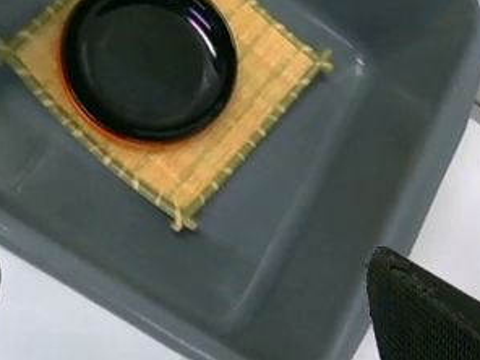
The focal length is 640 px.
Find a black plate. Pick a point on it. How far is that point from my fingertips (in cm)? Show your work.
Where the fingertips would meet: at (180, 257), depth ≈ 14.9 cm
Black plate: at (150, 59), depth ≈ 55.1 cm
Forward = object depth - fingertip depth = 55.1 - 14.9 = 40.2 cm
Right of the fingertips ≈ -4.2 cm
Down from the fingertips ≈ -11.9 cm
Distance = sqrt(forward^2 + right^2 + down^2) = sqrt(40.2^2 + (-4.2)^2 + (-11.9)^2) = 42.1 cm
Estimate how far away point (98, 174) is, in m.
0.54
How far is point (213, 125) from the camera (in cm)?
56.8
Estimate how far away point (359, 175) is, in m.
0.53
